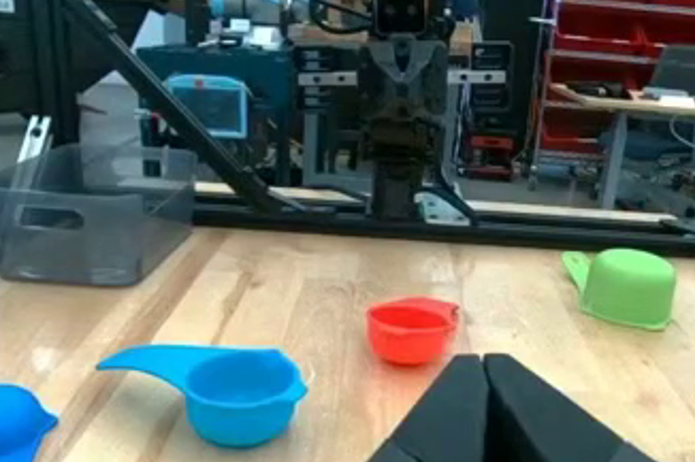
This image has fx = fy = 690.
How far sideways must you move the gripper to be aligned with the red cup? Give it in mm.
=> 8 mm to the left
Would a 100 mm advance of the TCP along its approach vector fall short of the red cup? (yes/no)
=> yes
